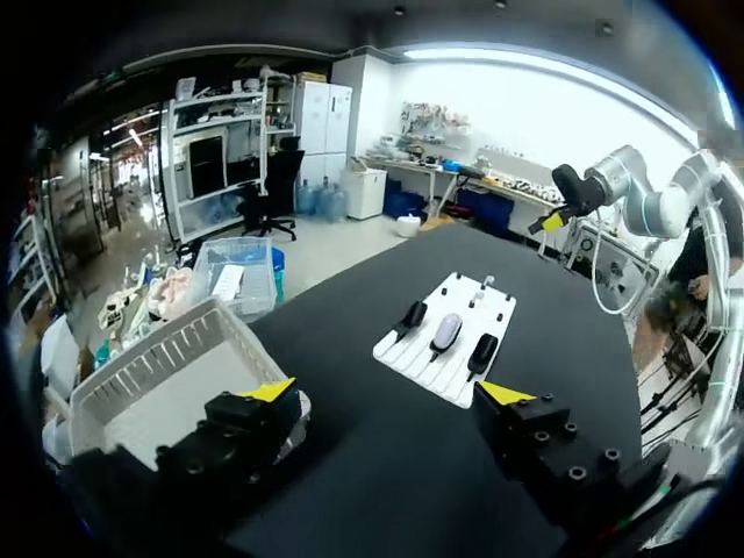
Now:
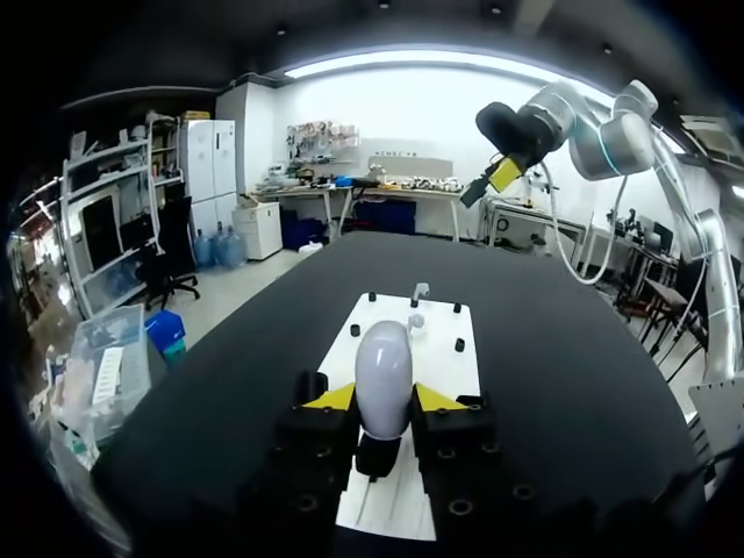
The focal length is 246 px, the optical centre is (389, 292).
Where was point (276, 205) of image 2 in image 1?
[383, 173]
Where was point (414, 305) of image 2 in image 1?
[482, 288]
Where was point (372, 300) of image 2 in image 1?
[458, 278]
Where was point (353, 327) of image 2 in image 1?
[443, 289]
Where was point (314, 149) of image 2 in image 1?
[427, 129]
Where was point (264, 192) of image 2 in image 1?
[373, 158]
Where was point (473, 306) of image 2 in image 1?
[520, 300]
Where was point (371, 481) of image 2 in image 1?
[431, 361]
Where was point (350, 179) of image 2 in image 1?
[457, 165]
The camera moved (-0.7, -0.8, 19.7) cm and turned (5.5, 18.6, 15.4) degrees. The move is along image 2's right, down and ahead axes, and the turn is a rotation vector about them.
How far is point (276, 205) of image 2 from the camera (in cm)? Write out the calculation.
Match in image 1: (383, 173)
Lens distortion: too large to triangulate
Estimated depth ≈ 251.3 cm
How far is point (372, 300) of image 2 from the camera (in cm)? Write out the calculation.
Match in image 1: (458, 278)
Lens distortion: small
Corrected for the turn = (458, 278) rotated by (-5.5, -18.6, -15.4) degrees = (374, 295)
Disparity in y = 295 - 300 = -5 px, too small to triangulate
Estimated depth ≈ 34.7 cm
